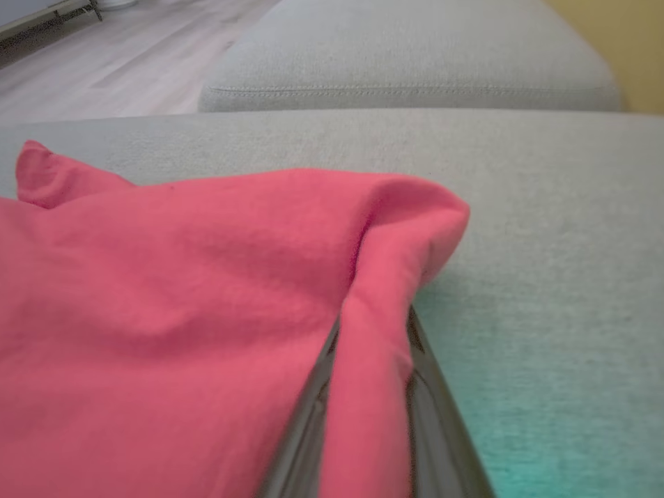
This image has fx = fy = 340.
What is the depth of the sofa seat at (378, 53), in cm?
45.4
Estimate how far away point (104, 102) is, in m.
1.255
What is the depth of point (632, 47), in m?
0.428
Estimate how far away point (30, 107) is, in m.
1.272
